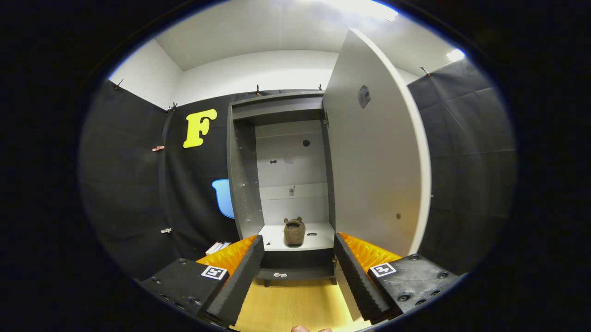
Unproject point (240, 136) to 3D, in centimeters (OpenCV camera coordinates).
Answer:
(-25.4, -15.1, 58.9)

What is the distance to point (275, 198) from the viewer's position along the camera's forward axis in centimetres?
76.6

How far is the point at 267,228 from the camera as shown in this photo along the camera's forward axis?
71.2 cm

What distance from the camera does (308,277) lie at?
48.2 cm

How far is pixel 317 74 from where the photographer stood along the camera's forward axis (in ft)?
3.536

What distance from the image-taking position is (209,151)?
88.9 cm

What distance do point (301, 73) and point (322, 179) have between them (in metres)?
1.076

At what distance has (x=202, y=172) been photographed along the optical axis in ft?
2.811

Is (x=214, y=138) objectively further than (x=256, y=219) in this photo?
Yes

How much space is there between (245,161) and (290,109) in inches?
12.58

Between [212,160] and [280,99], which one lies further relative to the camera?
[212,160]

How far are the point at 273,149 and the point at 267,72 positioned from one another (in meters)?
0.921

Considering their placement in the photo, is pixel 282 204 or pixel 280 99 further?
pixel 282 204

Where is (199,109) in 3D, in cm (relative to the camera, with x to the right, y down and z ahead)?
(-82.5, -54.2, 92.0)

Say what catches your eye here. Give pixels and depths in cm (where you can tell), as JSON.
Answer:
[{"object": "pale wooden floor", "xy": [295, 306]}, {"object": "tall grey shoe cabinet", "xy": [282, 175], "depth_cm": 77.7}]

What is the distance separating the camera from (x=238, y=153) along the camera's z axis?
22.05 inches

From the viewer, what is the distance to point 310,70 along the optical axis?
1079mm

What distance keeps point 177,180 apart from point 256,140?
2.247 ft
